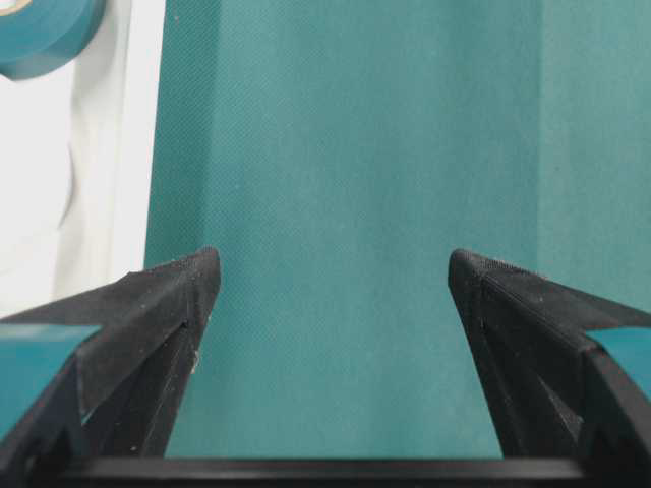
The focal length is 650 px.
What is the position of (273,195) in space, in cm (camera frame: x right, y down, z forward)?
(-1.6, -1.7, 24.7)

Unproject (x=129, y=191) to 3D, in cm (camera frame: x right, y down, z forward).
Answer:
(-5.8, -1.5, 20.4)

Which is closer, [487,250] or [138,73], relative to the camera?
[138,73]

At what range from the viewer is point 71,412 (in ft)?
0.299

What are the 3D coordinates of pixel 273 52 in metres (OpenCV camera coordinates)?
(-0.016, -0.074, 0.255)

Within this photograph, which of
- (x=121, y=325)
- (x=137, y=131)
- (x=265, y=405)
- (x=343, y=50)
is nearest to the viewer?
(x=121, y=325)

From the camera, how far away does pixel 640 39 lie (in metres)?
0.264

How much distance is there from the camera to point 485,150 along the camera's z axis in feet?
0.834

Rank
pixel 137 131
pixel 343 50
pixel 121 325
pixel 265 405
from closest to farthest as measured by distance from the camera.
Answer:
pixel 121 325, pixel 137 131, pixel 265 405, pixel 343 50

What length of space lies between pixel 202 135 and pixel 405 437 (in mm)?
136

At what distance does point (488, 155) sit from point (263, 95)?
0.091m

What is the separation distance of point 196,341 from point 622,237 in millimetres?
180

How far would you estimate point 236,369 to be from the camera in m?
0.237

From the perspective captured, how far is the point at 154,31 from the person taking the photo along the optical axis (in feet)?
0.688

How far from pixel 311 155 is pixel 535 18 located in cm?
10.9

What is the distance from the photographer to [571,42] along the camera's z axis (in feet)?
0.861

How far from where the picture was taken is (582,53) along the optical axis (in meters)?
0.262

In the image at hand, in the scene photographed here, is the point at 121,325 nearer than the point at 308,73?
Yes

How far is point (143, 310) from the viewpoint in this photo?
0.382ft

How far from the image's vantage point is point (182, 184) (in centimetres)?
24.5

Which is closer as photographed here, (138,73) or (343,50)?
(138,73)

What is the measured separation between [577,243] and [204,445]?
0.525 ft

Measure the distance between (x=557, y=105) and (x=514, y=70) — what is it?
0.073ft
